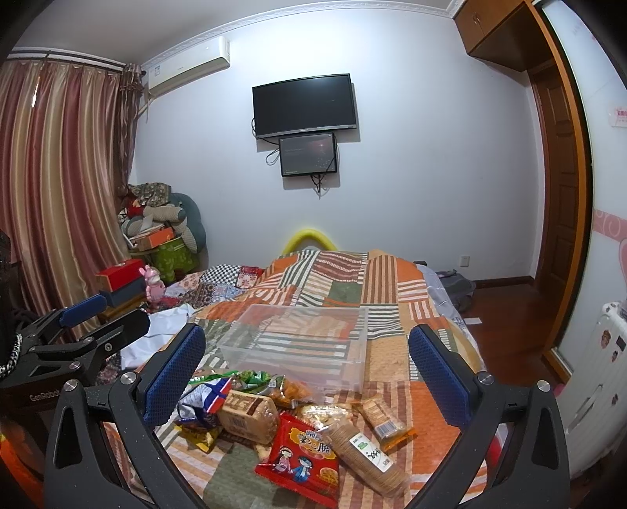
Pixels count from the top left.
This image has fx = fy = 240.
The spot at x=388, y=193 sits 64.6 inches from the camera.
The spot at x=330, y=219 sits 69.8 inches from the camera.
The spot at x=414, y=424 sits 10.2 inches from the camera.
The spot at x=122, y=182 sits 66.8 inches from the camera.
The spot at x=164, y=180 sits 73.5 inches from the camera.
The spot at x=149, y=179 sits 74.3 inches from the camera.
